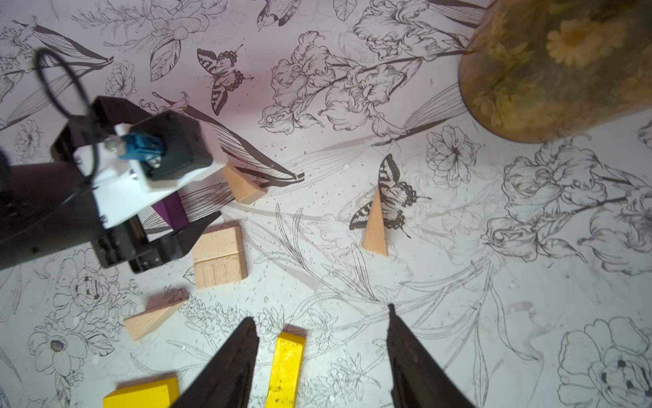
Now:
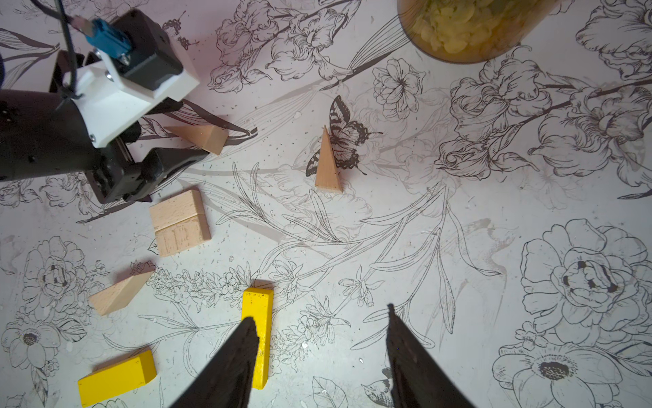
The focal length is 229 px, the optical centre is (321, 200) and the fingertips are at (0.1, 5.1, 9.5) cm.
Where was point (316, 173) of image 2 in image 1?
[363, 228]
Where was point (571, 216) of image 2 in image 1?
[616, 314]
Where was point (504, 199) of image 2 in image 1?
[548, 285]
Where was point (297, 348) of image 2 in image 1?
[325, 400]
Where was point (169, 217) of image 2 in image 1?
[209, 251]
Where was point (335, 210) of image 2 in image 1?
[375, 268]
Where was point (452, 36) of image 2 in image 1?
[514, 117]
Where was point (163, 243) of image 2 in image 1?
[201, 276]
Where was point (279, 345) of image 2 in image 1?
[306, 394]
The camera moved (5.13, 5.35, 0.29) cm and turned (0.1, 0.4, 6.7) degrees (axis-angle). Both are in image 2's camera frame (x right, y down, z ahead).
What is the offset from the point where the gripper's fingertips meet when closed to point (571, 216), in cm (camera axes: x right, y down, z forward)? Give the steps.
Same point in image 1: (616, 314)
Lens distortion: small, but non-square pixels can throw off triangulation
Depth ≈ 21.6 cm
Right of the camera = (x - centre x) * depth / focal length = (571 - 321) * 21.6 / 229 = 23.6 cm
Down from the camera = (y - centre y) * depth / focal length = (216 - 200) * 21.6 / 229 = 1.5 cm
From the fingertips = (right, down, depth) - fingertips = (23.6, 1.5, 21.6) - (0.1, 5.1, 9.5) = (23.5, -3.6, 12.1) cm
Would closing now pinch that exact spot? no
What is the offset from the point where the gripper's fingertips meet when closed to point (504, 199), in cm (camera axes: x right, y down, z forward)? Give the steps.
Same point in image 1: (548, 285)
Lens distortion: small, but non-square pixels can throw off triangulation
Depth ≈ 22.6 cm
Right of the camera = (x - centre x) * depth / focal length = (504 - 321) * 22.6 / 229 = 18.1 cm
Down from the camera = (y - centre y) * depth / focal length = (199 - 200) * 22.6 / 229 = -0.1 cm
From the fingertips = (right, down, depth) - fingertips = (18.1, -0.1, 22.6) - (0.1, 5.1, 9.5) = (18.0, -5.2, 13.1) cm
Would closing now pinch that exact spot? no
